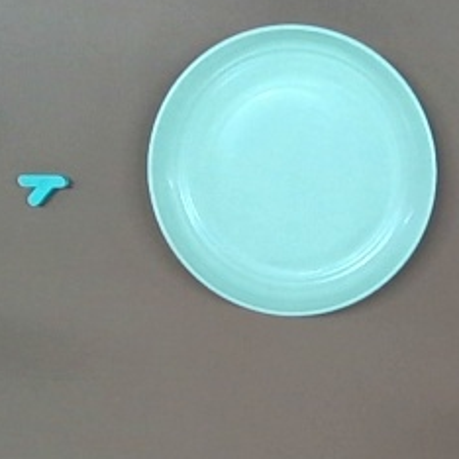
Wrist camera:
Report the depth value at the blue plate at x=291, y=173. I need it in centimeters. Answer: 54cm
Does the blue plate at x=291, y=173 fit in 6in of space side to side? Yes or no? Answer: no
